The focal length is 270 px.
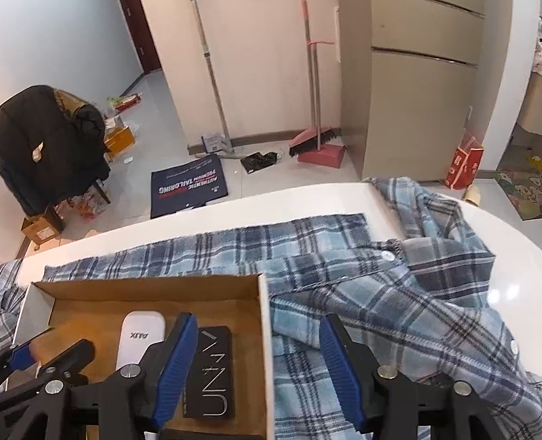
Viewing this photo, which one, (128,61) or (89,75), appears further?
(128,61)

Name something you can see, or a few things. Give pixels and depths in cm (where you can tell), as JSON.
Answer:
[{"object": "white round table", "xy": [531, 254]}, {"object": "blue plaid shirt", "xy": [411, 307], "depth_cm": 17.0}]

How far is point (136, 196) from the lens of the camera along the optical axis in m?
1.496

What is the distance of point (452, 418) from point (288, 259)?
0.190 metres

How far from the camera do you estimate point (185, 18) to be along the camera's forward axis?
1.035 meters

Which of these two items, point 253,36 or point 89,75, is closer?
point 253,36

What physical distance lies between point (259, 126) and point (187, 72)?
1.746 feet

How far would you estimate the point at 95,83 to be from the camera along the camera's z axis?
7.506 feet

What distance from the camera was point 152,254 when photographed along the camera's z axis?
0.260 metres

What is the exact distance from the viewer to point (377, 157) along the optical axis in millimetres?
1204

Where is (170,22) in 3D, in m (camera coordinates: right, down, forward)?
(-0.475, -1.016, 1.039)

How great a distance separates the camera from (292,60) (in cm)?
125.1

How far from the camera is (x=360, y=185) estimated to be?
11.88 inches

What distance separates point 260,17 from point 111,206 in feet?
4.468

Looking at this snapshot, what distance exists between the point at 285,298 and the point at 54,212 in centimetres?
177.0

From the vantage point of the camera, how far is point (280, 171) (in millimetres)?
1463

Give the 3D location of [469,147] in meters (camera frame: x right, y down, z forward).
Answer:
(1.053, -0.415, 1.131)

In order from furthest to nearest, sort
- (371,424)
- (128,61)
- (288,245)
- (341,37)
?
(128,61) > (341,37) > (288,245) > (371,424)
